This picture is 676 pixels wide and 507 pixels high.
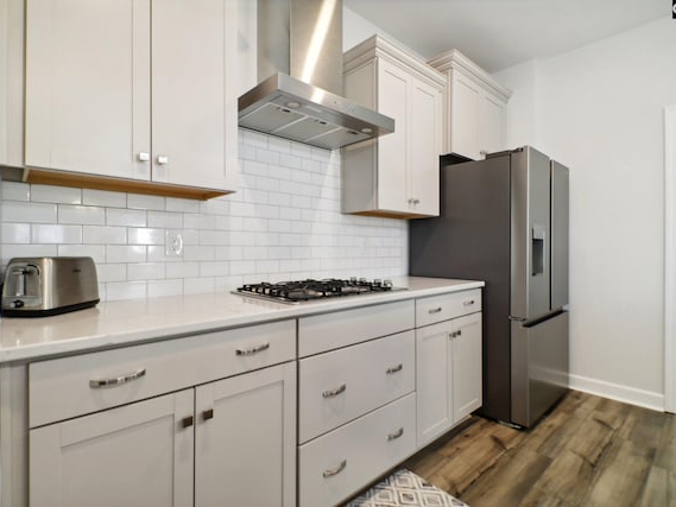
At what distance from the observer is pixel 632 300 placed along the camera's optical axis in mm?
2863

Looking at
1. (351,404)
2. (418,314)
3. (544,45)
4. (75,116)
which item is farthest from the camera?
(544,45)

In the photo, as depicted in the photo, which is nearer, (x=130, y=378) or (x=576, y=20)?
(x=130, y=378)

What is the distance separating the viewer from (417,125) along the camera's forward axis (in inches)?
101

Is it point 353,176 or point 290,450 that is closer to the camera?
point 290,450

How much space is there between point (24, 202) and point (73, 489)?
103cm

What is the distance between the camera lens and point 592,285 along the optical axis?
120 inches

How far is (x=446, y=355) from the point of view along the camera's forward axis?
2166 mm

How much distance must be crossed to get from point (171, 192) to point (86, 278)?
0.53m

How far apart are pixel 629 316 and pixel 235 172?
3121 mm

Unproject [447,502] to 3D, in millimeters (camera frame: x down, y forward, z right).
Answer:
(1137, 1667, 497)

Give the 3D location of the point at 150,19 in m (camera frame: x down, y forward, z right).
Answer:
(-0.88, 1.34, -0.70)

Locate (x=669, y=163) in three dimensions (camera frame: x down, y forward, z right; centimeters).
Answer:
(-65, 269, 240)

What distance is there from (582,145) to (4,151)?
3.71m

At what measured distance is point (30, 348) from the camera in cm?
82

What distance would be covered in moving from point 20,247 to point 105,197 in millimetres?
351

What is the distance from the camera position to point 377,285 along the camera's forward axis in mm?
1947

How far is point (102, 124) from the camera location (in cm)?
124

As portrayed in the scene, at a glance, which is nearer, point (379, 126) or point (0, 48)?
point (0, 48)

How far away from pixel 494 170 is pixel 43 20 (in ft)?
7.90

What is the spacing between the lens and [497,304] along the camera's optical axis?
246 cm

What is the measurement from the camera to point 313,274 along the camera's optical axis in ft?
7.68

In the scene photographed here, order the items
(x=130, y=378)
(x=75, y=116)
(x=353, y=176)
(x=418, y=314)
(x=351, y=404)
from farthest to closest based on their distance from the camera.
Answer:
(x=353, y=176), (x=418, y=314), (x=351, y=404), (x=75, y=116), (x=130, y=378)
